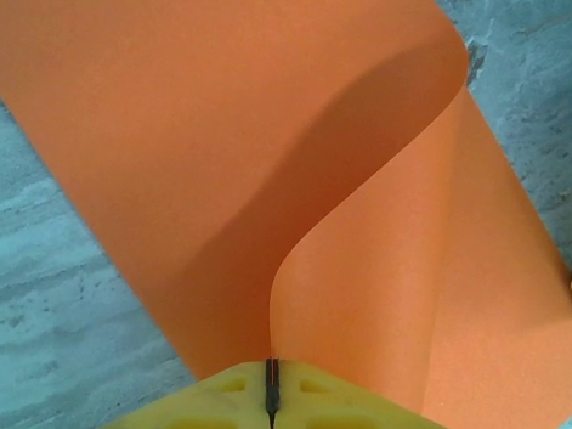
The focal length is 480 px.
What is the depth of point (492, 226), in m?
0.122
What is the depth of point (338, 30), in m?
0.113
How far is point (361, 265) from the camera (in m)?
0.102
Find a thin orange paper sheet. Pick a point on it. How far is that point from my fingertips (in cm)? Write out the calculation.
Where the fingertips would meet: at (271, 390), depth ~ 9.3 cm
Thin orange paper sheet: at (238, 91), depth ~ 10.9 cm
Ahead = object depth - fingertip depth = 10.9 - 9.3 = 1.6 cm
Right of the fingertips ~ -0.7 cm
Down from the fingertips ~ -6.2 cm
Total distance = sqrt(ahead**2 + right**2 + down**2) = sqrt(1.6**2 + (-0.7)**2 + (-6.2)**2) = 6.4 cm
